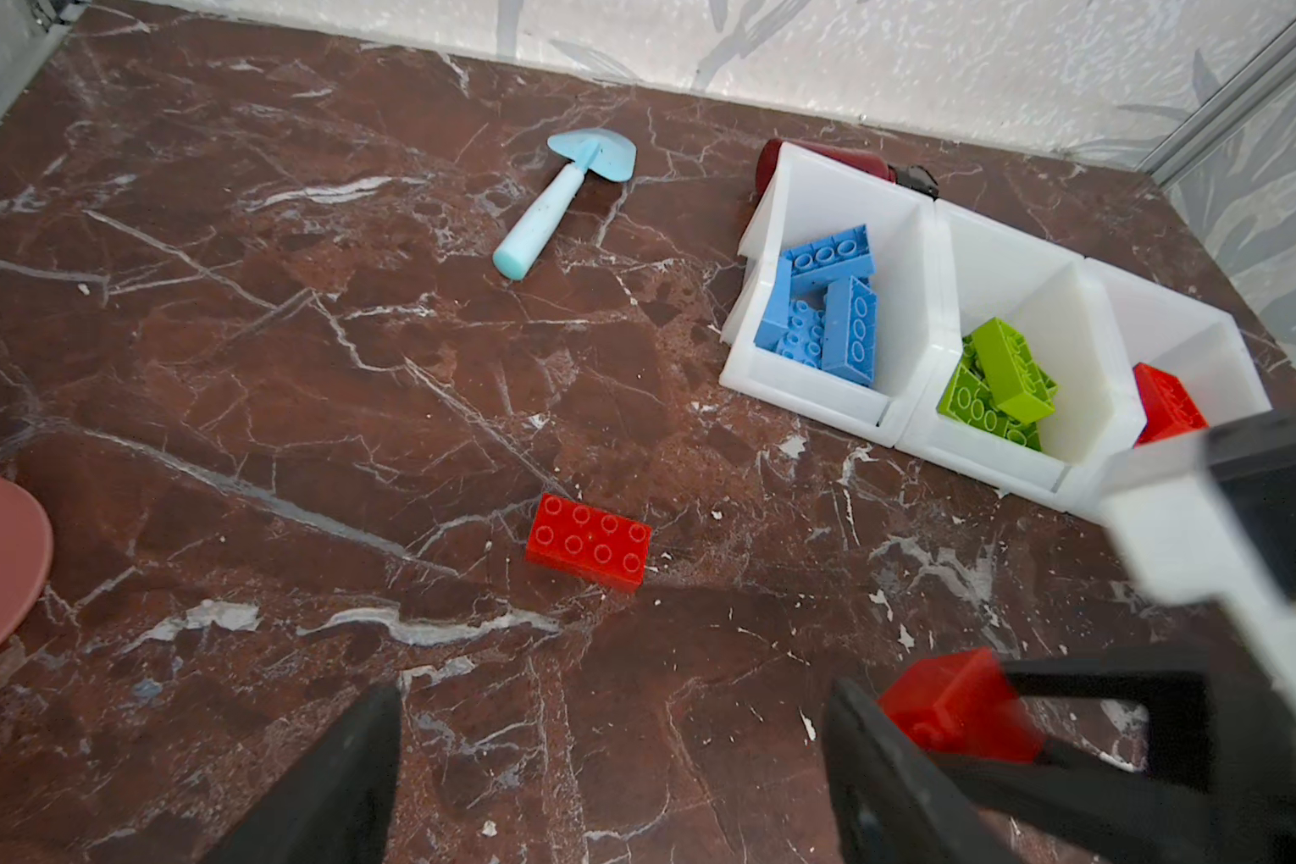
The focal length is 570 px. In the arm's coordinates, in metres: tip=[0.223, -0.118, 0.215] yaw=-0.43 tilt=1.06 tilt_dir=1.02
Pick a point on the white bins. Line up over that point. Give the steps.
White bins: at (801, 392)
Where the gripper would land: (509, 770)
Offset right in the image ≈ 0.166 m
Offset up in the image ≈ 0.190 m
Image right, in the arm's axes = (cos(yaw), sin(yaw)) = (cos(-0.43), sin(-0.43)) = (0.909, -0.417)
Image up, in the arm's axes = (-sin(yaw), cos(yaw)) = (0.417, 0.909)
Move = offset right × image right + offset up × image up = 0.166 × (0.909, -0.417) + 0.190 × (0.417, 0.909) = (0.230, 0.103) m
Target = tip + move = (0.223, -0.118) + (0.230, 0.103) = (0.453, -0.015) m
Length of the move = √(0.230² + 0.103²) = 0.252 m
Already lined up (within 0.02 m)? 0.252 ≥ 0.02, so no
